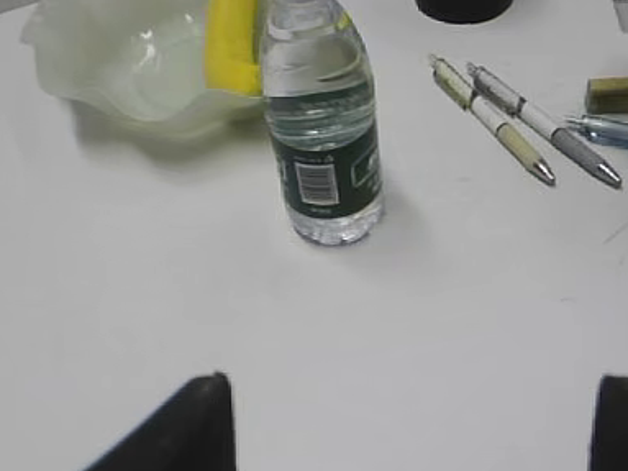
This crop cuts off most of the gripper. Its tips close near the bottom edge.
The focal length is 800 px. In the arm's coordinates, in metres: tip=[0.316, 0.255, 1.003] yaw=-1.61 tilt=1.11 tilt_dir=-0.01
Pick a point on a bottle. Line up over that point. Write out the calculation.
Bottle: at (317, 77)
Spot straight below the gripper: below the image
Offset right in the image ≈ -0.047 m
Offset up in the image ≈ 0.254 m
Image right, in the arm's axes = (cos(yaw), sin(yaw)) = (cos(-1.61), sin(-1.61)) = (-0.039, -0.999)
Image up, in the arm's axes = (-sin(yaw), cos(yaw)) = (0.999, -0.039)
Move = offset right × image right + offset up × image up = -0.047 × (-0.039, -0.999) + 0.254 × (0.999, -0.039) = (0.256, 0.037) m
New position = tip + move = (0.316, 0.255) + (0.256, 0.037) = (0.572, 0.292) m
Length of the move = √(0.256² + 0.037²) = 0.259 m
Lined up before the move (within 0.02 m)? 0.259 ≥ 0.02, so no
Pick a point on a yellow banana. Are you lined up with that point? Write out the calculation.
Yellow banana: at (230, 56)
Spot straight below the gripper: below the image
Offset right in the image ≈ -0.123 m
Offset up in the image ≈ 0.380 m
Image right, in the arm's axes = (cos(yaw), sin(yaw)) = (cos(-1.61), sin(-1.61)) = (-0.039, -0.999)
Image up, in the arm's axes = (-sin(yaw), cos(yaw)) = (0.999, -0.039)
Move = offset right × image right + offset up × image up = -0.123 × (-0.039, -0.999) + 0.380 × (0.999, -0.039) = (0.384, 0.108) m
New position = tip + move = (0.316, 0.255) + (0.384, 0.108) = (0.700, 0.363) m
Length of the move = √(0.384² + 0.108²) = 0.399 m
Lined up (within 0.02 m)? 0.399 ≥ 0.02, so no
